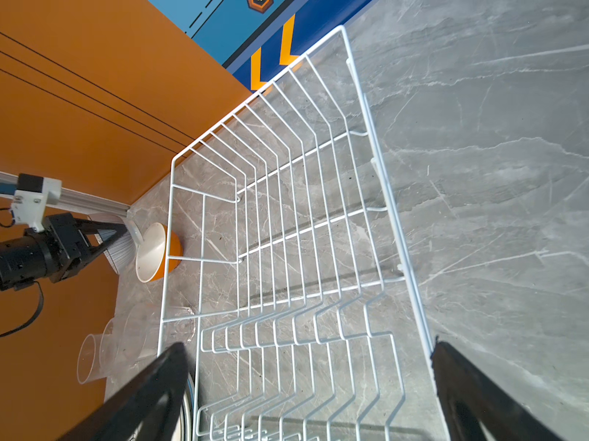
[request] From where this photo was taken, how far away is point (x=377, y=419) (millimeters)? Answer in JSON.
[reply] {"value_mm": 262}
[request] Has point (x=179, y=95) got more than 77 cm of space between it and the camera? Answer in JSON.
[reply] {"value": false}
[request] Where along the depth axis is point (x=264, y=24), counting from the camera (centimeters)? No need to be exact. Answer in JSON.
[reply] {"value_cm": 44}
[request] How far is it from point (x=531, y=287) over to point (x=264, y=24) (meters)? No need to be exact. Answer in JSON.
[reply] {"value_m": 0.52}
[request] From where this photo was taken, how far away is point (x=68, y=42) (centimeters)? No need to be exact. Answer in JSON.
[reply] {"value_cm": 43}
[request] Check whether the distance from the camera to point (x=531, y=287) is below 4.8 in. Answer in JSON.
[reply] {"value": false}
